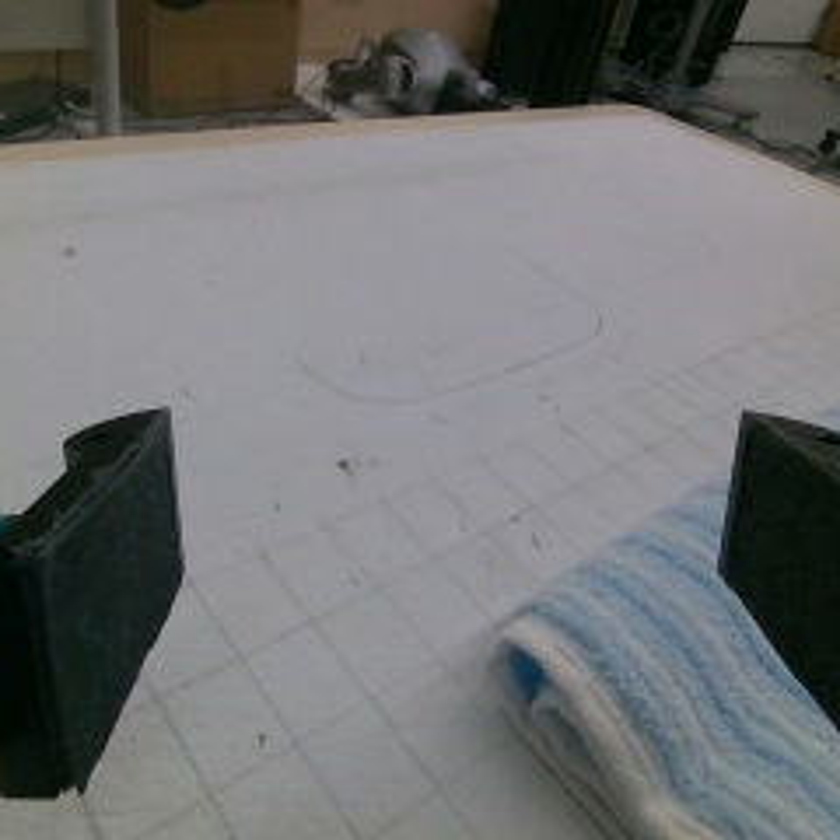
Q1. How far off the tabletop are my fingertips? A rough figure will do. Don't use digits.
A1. Three inches.

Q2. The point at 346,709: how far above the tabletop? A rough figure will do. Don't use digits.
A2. Zero inches.

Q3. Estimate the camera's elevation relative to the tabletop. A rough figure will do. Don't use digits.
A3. Six inches.

